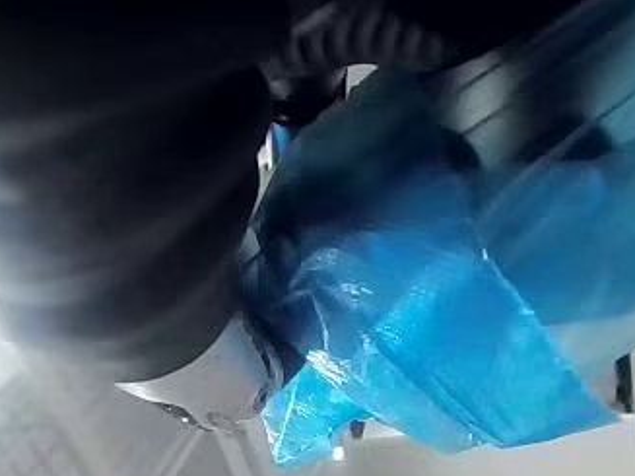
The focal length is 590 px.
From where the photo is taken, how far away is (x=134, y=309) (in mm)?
81

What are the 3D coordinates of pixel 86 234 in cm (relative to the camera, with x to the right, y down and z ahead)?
(-2.7, 0.0, 7.2)

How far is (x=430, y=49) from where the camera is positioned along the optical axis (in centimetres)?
11.1

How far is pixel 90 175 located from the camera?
6.7 centimetres

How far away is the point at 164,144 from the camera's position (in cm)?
6.9

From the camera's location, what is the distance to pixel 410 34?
0.350 ft

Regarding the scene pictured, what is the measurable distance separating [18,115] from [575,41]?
87mm

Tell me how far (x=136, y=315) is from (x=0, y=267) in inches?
0.67

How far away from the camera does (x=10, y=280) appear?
76 mm

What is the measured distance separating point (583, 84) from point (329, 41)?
0.153 ft

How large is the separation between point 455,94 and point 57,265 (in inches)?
3.06

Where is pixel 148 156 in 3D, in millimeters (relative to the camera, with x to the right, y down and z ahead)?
(-19, -9, 69)

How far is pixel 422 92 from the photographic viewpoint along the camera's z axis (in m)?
0.120

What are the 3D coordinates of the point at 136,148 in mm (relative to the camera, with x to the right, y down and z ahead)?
(-20, -9, 67)

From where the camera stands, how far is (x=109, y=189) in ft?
0.226

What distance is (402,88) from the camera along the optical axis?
12.4cm

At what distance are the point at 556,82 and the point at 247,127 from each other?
0.059 meters
